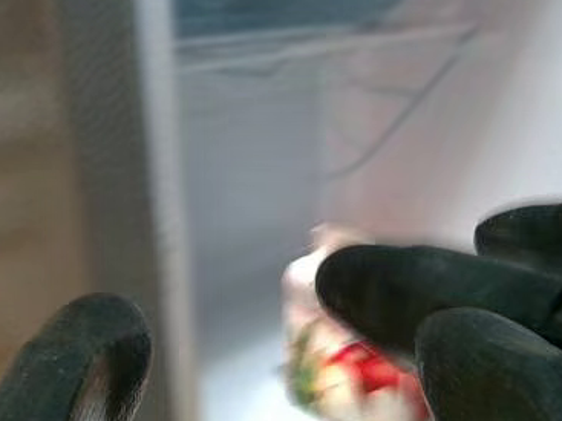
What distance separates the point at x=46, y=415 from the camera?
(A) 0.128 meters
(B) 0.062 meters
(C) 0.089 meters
(B) 0.062 meters
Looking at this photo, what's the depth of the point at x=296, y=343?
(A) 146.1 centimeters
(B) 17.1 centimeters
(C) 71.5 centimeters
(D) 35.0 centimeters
(D) 35.0 centimeters
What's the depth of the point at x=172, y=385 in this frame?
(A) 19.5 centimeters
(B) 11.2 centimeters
(A) 19.5 centimeters
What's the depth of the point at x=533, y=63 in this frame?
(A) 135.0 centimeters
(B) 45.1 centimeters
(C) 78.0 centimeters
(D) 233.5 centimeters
(B) 45.1 centimeters
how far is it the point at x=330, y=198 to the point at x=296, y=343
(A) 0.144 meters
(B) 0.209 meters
(B) 0.209 meters
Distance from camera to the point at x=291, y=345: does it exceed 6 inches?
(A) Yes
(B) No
(A) Yes
